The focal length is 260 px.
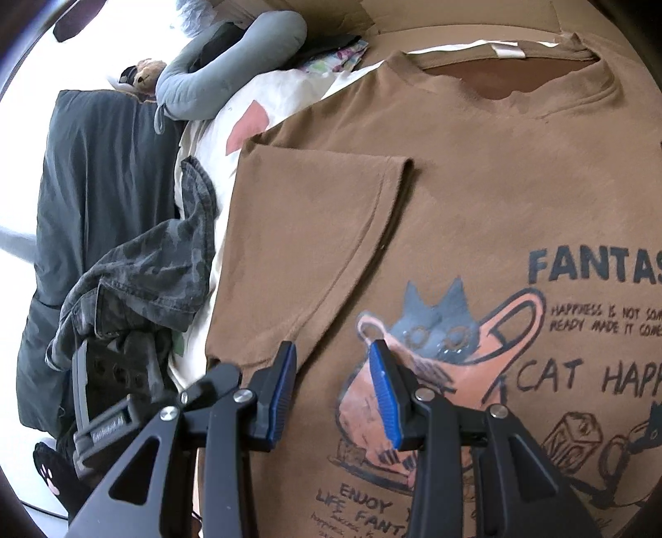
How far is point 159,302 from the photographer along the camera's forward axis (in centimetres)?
25.2

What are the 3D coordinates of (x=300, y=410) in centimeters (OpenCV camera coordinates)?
(-2.0, 8.0, 14.2)

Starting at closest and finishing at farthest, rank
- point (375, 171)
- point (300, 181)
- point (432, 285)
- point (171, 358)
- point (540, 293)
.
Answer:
point (540, 293) < point (432, 285) < point (375, 171) < point (300, 181) < point (171, 358)

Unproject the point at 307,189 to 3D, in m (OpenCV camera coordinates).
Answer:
(-0.018, -0.065, 0.176)

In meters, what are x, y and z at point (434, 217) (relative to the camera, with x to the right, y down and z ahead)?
(0.052, -0.032, 0.121)

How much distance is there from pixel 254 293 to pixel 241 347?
42mm

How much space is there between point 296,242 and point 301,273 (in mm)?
24

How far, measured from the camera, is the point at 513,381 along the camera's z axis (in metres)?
0.079

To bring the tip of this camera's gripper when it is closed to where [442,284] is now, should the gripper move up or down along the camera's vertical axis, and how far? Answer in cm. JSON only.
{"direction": "up", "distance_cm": 3.5}

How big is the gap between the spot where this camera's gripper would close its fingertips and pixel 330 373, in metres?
0.018

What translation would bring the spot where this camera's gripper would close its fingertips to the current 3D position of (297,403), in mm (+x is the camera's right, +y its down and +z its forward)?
(-23, 40, 15)

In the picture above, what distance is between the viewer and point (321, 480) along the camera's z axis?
11.9cm

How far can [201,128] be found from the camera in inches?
13.00

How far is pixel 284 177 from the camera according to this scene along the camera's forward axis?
0.640ft

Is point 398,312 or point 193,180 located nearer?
point 398,312

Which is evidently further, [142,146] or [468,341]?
[142,146]

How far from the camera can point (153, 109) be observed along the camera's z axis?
1.001 feet

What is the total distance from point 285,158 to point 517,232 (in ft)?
0.604

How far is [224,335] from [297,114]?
21.6cm

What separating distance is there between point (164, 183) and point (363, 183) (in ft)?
1.381

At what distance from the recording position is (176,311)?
25.6 cm

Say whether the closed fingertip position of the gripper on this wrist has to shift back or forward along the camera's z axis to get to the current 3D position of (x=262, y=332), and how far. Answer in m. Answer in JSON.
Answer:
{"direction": "forward", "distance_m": 0.040}

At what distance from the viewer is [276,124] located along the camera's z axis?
0.234 meters

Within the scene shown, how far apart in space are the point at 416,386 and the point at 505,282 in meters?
0.059

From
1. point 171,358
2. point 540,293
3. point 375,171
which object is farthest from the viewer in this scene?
point 171,358

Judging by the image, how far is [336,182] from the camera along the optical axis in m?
0.160

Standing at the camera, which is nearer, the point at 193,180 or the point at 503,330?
the point at 503,330
